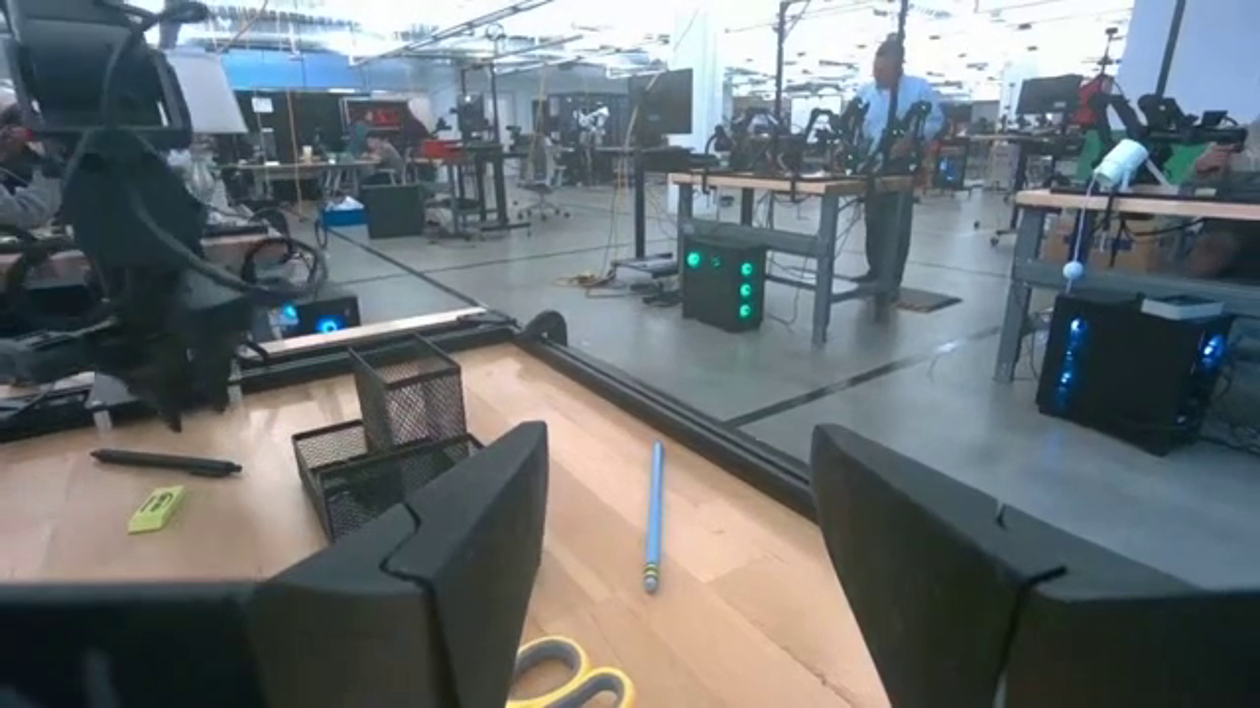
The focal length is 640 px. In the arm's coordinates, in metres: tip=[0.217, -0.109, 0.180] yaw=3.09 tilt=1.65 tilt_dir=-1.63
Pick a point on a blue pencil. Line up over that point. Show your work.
Blue pencil: at (658, 449)
Where the gripper would land: below the image
Error right in the image ≈ 0.012 m
Error up in the image ≈ 0.386 m
Image right, in the arm's axes = (cos(yaw), sin(yaw)) = (cos(3.09), sin(3.09)) = (-0.999, 0.052)
Image up, in the arm's axes = (-sin(yaw), cos(yaw)) = (-0.052, -0.999)
Move = error right × image right + error up × image up = 0.012 × (-0.999, 0.052) + 0.386 × (-0.052, -0.999) = (-0.032, -0.385) m
Goal = tip + move = (0.217, -0.109) + (-0.032, -0.385) = (0.185, -0.494) m
Length of the move = √((-0.032)² + (-0.385)²) = 0.386 m
Lined up before the move (within 0.02 m)? 0.386 ≥ 0.02, so no
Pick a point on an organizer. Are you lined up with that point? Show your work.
Organizer: at (357, 480)
Where the gripper would land: below the image
Error right in the image ≈ -0.201 m
Error up in the image ≈ 0.299 m
Image right, in the arm's axes = (cos(yaw), sin(yaw)) = (cos(3.09), sin(3.09)) = (-0.999, 0.052)
Image up, in the arm's axes = (-sin(yaw), cos(yaw)) = (-0.052, -0.999)
Move = error right × image right + error up × image up = -0.201 × (-0.999, 0.052) + 0.299 × (-0.052, -0.999) = (0.185, -0.309) m
Goal = tip + move = (0.217, -0.109) + (0.185, -0.309) = (0.402, -0.418) m
Length of the move = √(0.185² + (-0.309)²) = 0.360 m
Lined up (within 0.02 m)? 0.360 ≥ 0.02, so no
